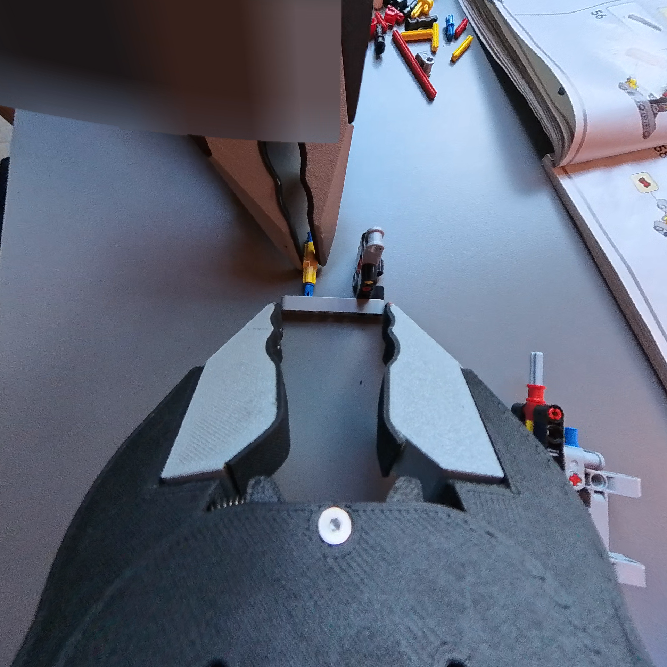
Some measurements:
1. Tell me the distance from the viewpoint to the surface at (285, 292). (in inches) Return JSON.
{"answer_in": 6.1}
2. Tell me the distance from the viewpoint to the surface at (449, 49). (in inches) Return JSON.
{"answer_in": 8.0}
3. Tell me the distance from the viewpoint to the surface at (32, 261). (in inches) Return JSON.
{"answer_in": 6.2}
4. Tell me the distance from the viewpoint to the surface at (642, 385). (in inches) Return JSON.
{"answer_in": 5.8}
